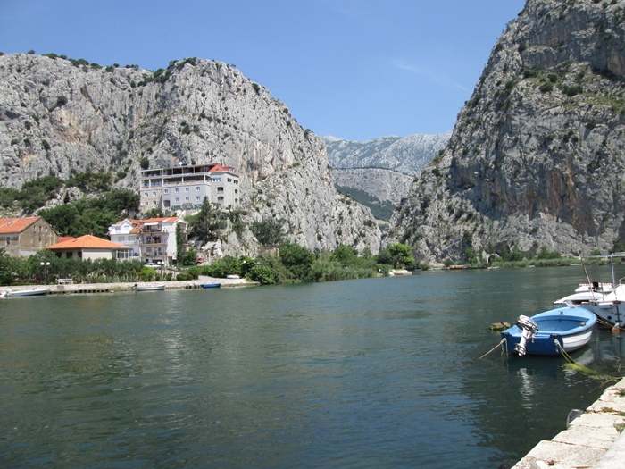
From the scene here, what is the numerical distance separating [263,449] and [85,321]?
3057 centimetres

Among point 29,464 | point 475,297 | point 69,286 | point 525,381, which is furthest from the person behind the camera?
point 69,286

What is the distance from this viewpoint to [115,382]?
19516 mm

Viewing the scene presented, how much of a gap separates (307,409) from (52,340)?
20.0 metres

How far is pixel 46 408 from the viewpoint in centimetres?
1633

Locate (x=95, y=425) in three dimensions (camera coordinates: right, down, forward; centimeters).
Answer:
(-606, 535, 1464)

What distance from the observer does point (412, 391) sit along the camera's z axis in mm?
17422

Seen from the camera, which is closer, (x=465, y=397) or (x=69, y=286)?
(x=465, y=397)

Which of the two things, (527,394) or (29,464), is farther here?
(527,394)

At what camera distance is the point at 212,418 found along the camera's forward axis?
15.0 m

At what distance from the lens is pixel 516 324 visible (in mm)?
23156

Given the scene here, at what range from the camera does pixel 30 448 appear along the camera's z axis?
12977 mm

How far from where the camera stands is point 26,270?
244 ft

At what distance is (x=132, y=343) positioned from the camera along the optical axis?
93.4 ft

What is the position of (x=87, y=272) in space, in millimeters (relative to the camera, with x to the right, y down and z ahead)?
(-33271, 5534, 77188)

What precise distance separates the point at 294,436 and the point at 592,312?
21350mm

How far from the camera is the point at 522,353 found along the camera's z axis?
2147 centimetres

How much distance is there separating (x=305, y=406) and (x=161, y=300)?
4466 centimetres

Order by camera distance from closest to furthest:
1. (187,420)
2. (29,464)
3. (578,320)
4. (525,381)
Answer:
(29,464)
(187,420)
(525,381)
(578,320)

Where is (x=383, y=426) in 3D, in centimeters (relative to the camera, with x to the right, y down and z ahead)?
(190, 515, 1402)

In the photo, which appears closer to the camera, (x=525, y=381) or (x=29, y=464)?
(x=29, y=464)

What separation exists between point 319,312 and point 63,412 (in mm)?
26498

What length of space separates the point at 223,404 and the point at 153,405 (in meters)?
2.25
